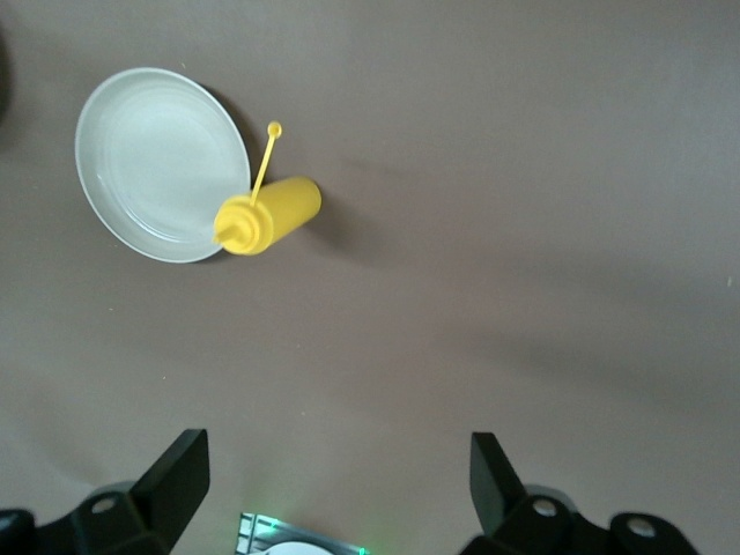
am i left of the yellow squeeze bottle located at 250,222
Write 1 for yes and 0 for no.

0

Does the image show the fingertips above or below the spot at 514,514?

above

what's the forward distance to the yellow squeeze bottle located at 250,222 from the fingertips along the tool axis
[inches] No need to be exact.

7 inches

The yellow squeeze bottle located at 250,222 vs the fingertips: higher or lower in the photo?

higher

